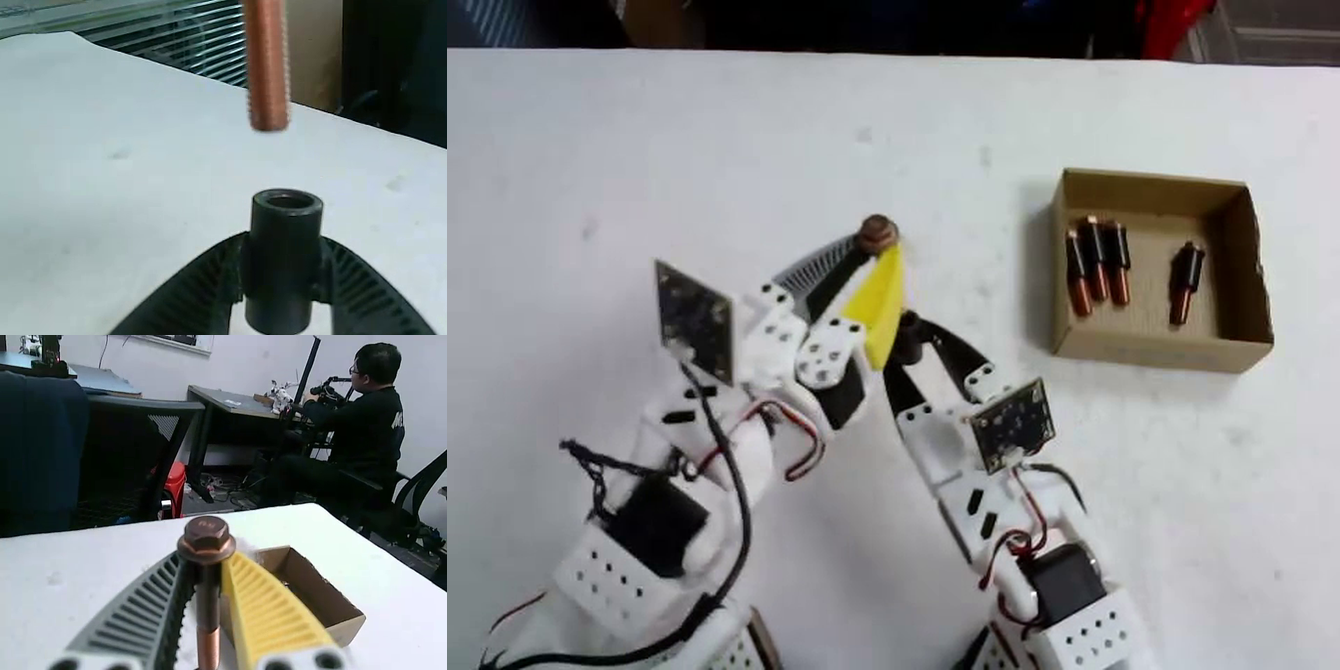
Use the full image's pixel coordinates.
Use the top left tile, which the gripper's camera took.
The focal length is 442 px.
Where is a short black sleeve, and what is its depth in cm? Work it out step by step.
Pixel: (283, 263)
Edges: (242, 256), (322, 268)
Size in pixels = √((322 − 242)² + (268 − 256)²) = 81 px
Physical size ≈ 2.3 cm
Depth = focal length × physical size ÷ size in pixels = 442 × 2.3 ÷ 81 = 12.6 cm
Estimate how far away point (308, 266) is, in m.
0.12
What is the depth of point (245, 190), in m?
0.34
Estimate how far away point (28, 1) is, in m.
0.67
